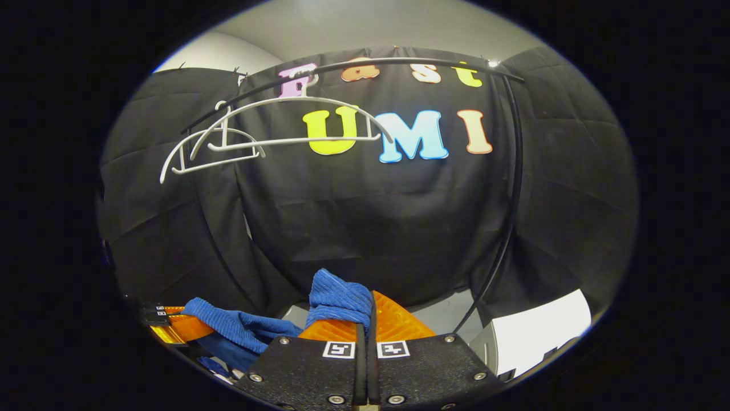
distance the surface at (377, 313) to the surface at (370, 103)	102.9 cm
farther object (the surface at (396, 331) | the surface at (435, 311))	the surface at (435, 311)
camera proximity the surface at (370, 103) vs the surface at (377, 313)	the surface at (377, 313)
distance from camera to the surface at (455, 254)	99.5 cm
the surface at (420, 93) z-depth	79.4 cm
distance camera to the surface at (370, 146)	85.5 cm
